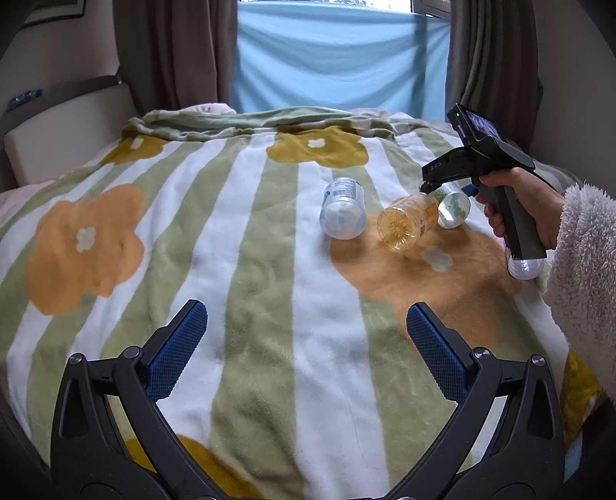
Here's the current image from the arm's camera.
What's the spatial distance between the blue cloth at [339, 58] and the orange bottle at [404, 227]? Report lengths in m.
1.015
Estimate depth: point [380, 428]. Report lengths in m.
0.131
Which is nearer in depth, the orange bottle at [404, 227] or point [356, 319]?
point [356, 319]
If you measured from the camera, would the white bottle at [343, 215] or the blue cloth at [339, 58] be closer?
white bottle
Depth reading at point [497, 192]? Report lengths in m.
0.198
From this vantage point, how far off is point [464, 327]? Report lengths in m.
0.198
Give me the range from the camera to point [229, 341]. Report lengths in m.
0.204
